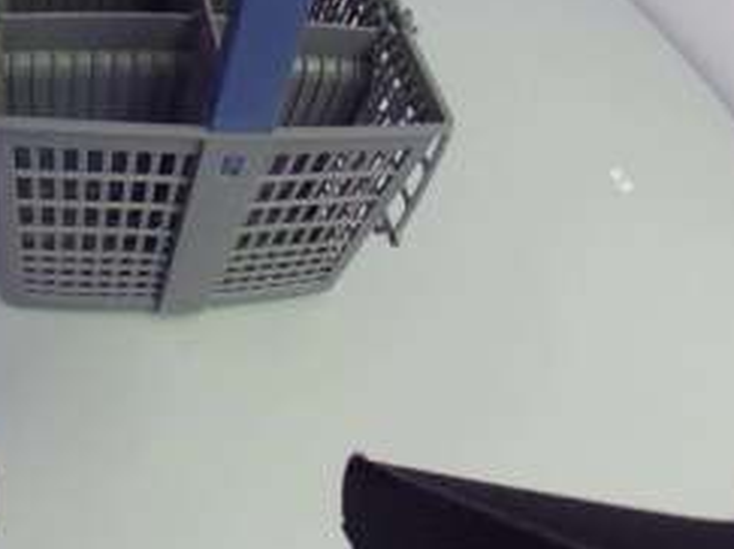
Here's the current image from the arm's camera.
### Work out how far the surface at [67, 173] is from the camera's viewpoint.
The z-distance from the camera to the surface at [67, 173] is 186 millimetres.

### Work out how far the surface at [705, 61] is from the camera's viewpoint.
The z-distance from the camera to the surface at [705, 61] is 628 millimetres.

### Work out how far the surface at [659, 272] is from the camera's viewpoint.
The z-distance from the camera to the surface at [659, 272] is 425 millimetres.

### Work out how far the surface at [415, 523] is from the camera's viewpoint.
The z-distance from the camera to the surface at [415, 523] is 90 millimetres.

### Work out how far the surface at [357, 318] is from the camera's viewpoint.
The z-distance from the camera to the surface at [357, 318] is 315 millimetres.

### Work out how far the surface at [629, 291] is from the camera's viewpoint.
The z-distance from the camera to the surface at [629, 291] is 402 millimetres.

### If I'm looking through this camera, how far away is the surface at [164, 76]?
The estimated depth of the surface at [164, 76] from the camera is 227 millimetres.

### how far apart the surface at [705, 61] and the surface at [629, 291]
The distance separating the surface at [705, 61] and the surface at [629, 291] is roughly 374 millimetres.

